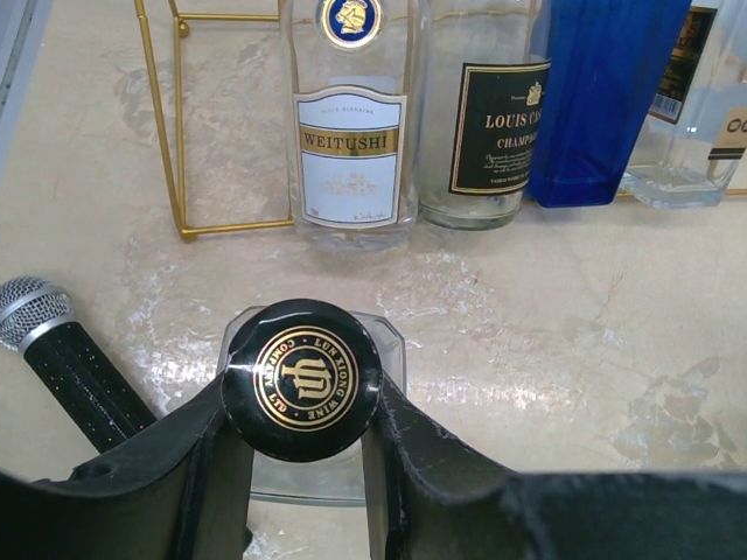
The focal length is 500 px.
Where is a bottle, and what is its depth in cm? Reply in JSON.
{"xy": [354, 41], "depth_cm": 25.5}
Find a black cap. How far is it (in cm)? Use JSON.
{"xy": [301, 373], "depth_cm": 10.5}
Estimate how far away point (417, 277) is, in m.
0.39
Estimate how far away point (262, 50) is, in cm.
43.0
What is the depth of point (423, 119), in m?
0.30
